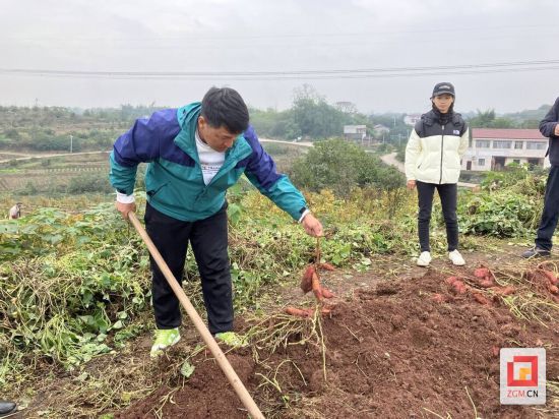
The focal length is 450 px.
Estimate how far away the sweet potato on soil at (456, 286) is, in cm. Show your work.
Edge pixels: (448, 276), (465, 293)
Physical span ≈ 17.4 cm
Span in pixels = √((465 − 448)² + (293 − 276)²) = 24 px
Distance from the camera = focal length × physical span / span in pixels = 450 × 17.4 / 24 = 326.2 cm
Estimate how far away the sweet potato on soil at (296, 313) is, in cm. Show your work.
Edge pixels: (284, 310), (311, 314)
Physical span ≈ 16.7 cm
Span in pixels = √((311 − 284)² + (314 − 310)²) = 27 px
Distance from the camera = focal length × physical span / span in pixels = 450 × 16.7 / 27 = 278.3 cm
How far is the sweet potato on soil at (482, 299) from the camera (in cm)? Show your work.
Edge pixels: (472, 293), (488, 305)
Physical span ≈ 13.9 cm
Span in pixels = √((488 − 472)² + (305 − 293)²) = 20 px
Distance from the camera = focal length × physical span / span in pixels = 450 × 13.9 / 20 = 312.8 cm
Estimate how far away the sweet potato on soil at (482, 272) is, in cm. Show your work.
Edge pixels: (473, 273), (490, 273)
Physical span ≈ 13.9 cm
Span in pixels = 490 − 473 = 17 px
Distance from the camera = focal length × physical span / span in pixels = 450 × 13.9 / 17 = 367.9 cm
